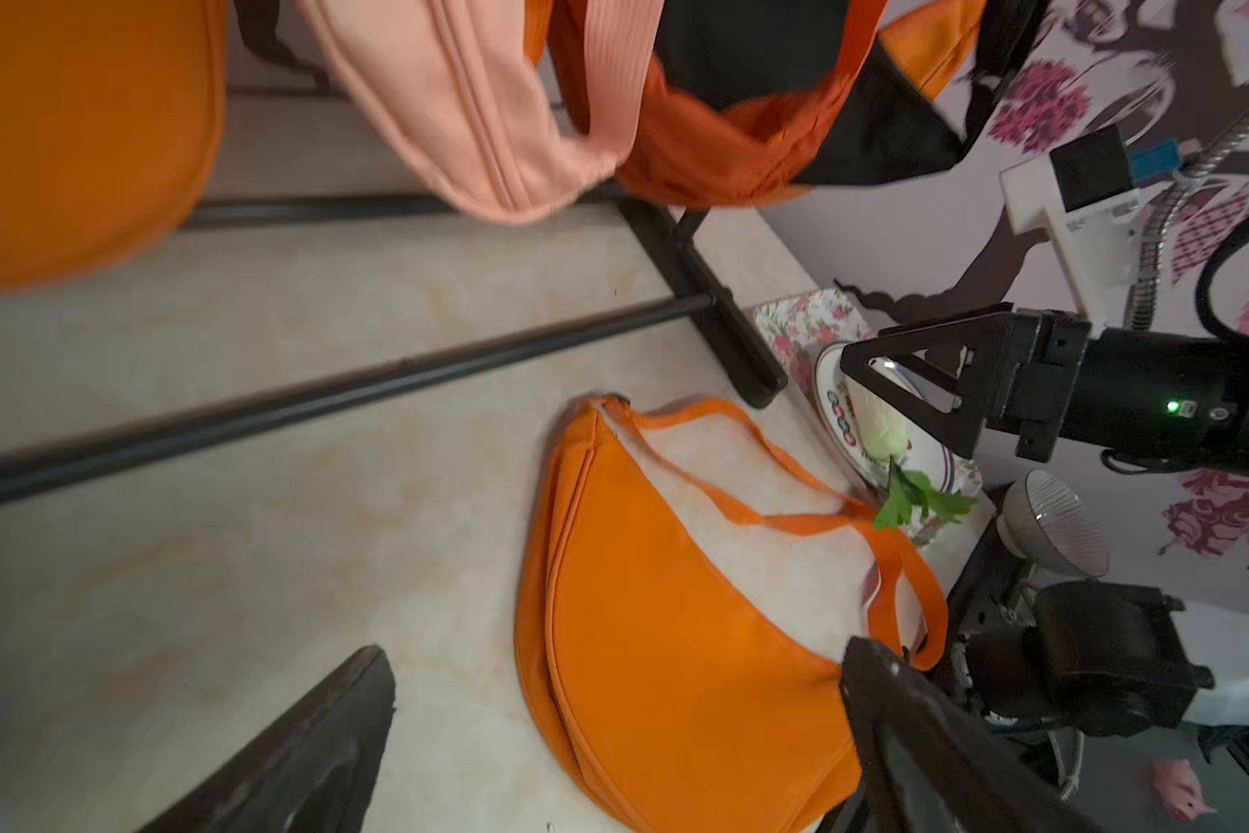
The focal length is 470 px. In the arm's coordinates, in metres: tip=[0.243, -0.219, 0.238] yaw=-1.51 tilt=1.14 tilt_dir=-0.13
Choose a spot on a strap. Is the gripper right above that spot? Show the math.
Strap: at (891, 546)
Where the gripper would land: (459, 741)
Gap right in the image ≈ 0.370 m
Gap up in the image ≈ 0.149 m
Image right, in the arm's axes = (cos(yaw), sin(yaw)) = (cos(-1.51), sin(-1.51)) = (0.061, -0.998)
Image up, in the arm's axes = (-sin(yaw), cos(yaw)) = (0.998, 0.061)
Move = gap right × image right + gap up × image up = 0.370 × (0.061, -0.998) + 0.149 × (0.998, 0.061) = (0.171, -0.360) m
Target = tip + move = (0.243, -0.219) + (0.171, -0.360) = (0.414, -0.579) m
Length of the move = √(0.171² + (-0.360)²) = 0.399 m
Lined up (within 0.02 m)? 0.399 ≥ 0.02, so no
